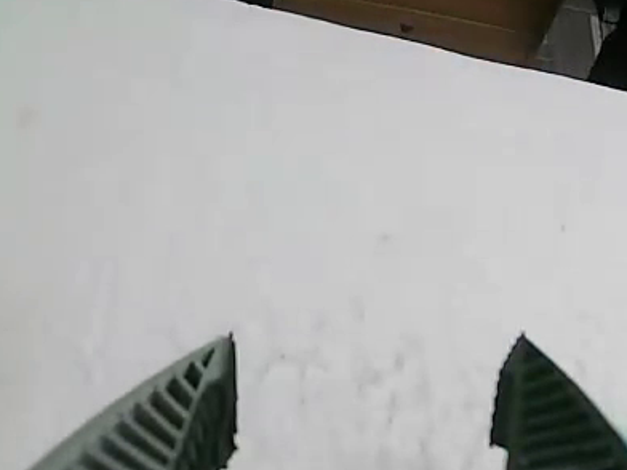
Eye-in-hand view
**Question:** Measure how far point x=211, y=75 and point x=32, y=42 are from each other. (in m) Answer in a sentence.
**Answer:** In the real scene, point x=211, y=75 and point x=32, y=42 are separated by 0.13 meters, point to point.

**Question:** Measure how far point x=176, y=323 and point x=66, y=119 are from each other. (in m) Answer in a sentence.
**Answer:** In the real scene, point x=176, y=323 and point x=66, y=119 are separated by 0.17 meters, point to point.

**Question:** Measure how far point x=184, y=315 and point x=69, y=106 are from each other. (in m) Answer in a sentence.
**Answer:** In the real scene, point x=184, y=315 and point x=69, y=106 are separated by 0.17 meters, point to point.

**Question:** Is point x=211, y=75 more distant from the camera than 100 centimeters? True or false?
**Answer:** False

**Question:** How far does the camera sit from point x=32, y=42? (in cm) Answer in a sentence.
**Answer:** The distance between the lens and point x=32, y=42 is 49 centimeters.

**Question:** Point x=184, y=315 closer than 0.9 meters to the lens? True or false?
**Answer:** True

